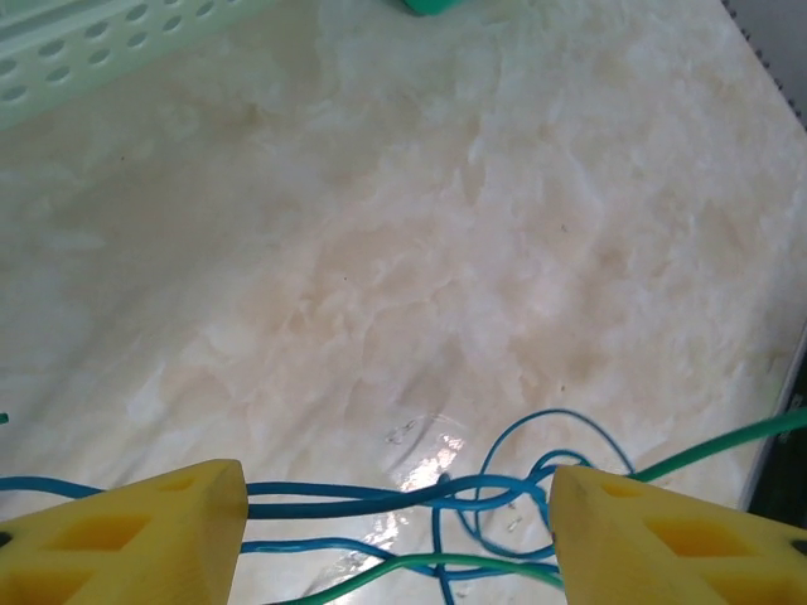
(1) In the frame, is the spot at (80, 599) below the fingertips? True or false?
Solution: True.
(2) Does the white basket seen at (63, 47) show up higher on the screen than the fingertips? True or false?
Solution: True.
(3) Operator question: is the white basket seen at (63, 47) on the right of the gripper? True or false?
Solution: False.
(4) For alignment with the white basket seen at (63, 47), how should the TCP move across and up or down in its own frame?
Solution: 10.4 centimeters to the left, 7.7 centimeters up.
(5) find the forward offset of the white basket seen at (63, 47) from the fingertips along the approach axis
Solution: 10.1 centimeters.
